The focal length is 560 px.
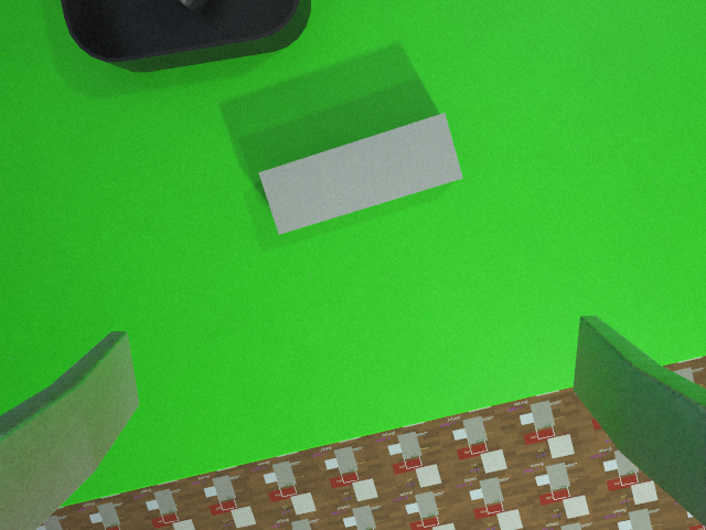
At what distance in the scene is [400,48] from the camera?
39.2 cm

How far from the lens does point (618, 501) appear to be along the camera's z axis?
1.280m

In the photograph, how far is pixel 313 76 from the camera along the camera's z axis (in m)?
0.400

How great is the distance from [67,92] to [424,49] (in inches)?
10.40

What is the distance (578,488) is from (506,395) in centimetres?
102.8

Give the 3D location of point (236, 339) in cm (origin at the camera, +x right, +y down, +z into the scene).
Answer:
(-9.1, 5.8, 43.8)

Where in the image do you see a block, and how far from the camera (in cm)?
[362,173], 38.0 cm

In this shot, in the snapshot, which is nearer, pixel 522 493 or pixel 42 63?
pixel 42 63

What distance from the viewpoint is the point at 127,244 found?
43.2 cm

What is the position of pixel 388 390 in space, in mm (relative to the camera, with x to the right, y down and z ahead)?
(28, 98, 435)

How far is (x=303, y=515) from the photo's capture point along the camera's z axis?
134.8 cm

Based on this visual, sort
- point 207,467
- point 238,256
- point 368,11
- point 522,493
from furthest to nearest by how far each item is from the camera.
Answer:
point 522,493 → point 207,467 → point 238,256 → point 368,11

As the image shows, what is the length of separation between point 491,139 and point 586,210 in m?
0.085

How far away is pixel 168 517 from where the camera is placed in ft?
4.519

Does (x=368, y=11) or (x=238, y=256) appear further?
(x=238, y=256)

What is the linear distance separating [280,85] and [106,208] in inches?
6.44

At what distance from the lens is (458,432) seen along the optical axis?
1.282 meters

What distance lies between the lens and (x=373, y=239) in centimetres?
41.6
